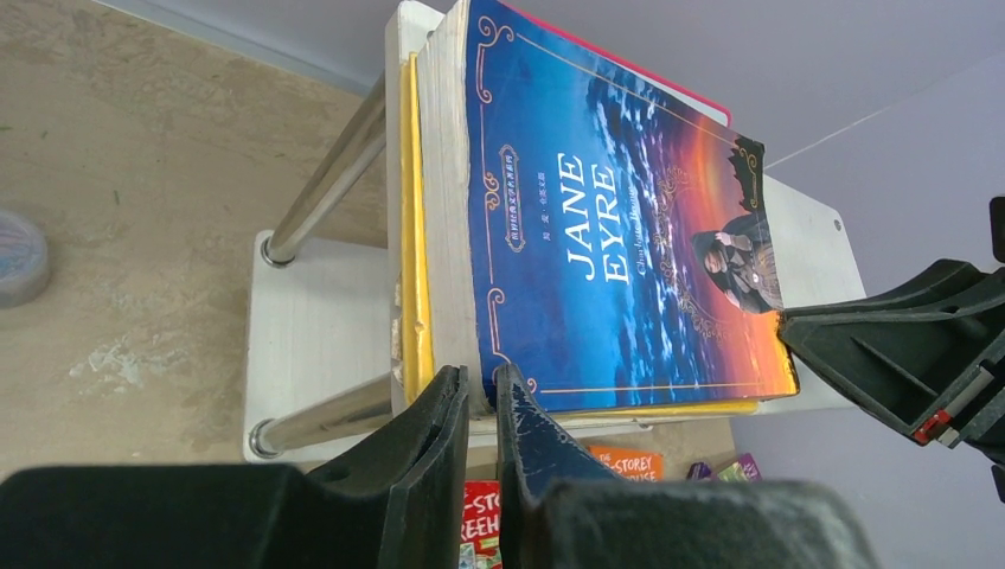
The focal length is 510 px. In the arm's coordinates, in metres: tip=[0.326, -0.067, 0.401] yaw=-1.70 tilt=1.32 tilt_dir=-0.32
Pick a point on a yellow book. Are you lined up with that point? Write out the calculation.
Yellow book: at (416, 319)
Going straight down, the gripper lands at: (225, 470)
Gap right in the image: about -0.015 m, ignoring height (the point only appears right of the landing spot because of the viewpoint)
Gap up in the image: about 0.020 m
Image right, in the arm's axes = (cos(yaw), sin(yaw)) = (cos(-1.70), sin(-1.70)) = (-0.129, -0.992)
Image up, in the arm's axes = (-sin(yaw), cos(yaw)) = (0.992, -0.129)
Move = gap right * image right + gap up * image up = -0.015 * (-0.129, -0.992) + 0.020 * (0.992, -0.129) = (0.022, 0.012) m
Target = tip + move = (0.326, -0.067) + (0.022, 0.012) = (0.348, -0.055) m
Distance to move = sqrt(0.022^2 + 0.012^2) = 0.025 m
Lined up (within 0.02 m)? 0.025 >= 0.02, so no
